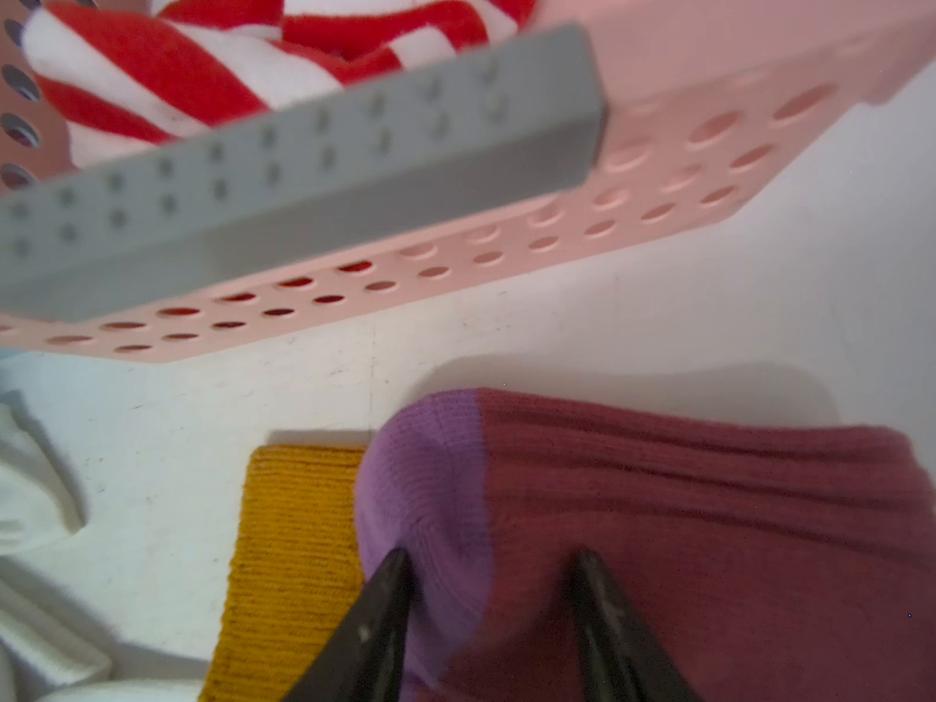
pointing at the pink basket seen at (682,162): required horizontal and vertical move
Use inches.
right: 1.5 and up: 3.3
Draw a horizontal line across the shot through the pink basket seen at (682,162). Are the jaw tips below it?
yes
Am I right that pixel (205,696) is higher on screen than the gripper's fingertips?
no
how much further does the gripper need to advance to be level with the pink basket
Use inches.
0.8
